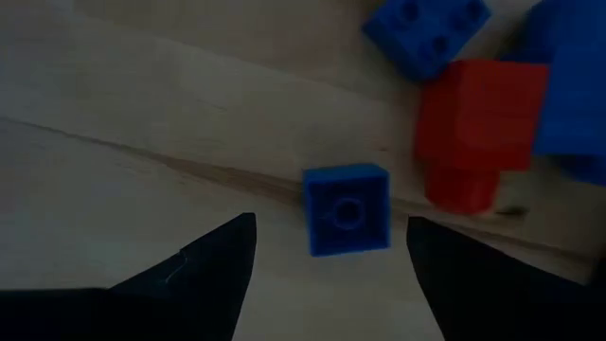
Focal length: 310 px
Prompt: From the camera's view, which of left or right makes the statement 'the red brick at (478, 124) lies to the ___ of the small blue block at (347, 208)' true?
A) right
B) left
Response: A)

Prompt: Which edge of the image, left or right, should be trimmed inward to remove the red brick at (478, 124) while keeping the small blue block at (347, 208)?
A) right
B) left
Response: A)

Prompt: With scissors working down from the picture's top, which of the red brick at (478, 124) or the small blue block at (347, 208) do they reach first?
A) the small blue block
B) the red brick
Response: B)

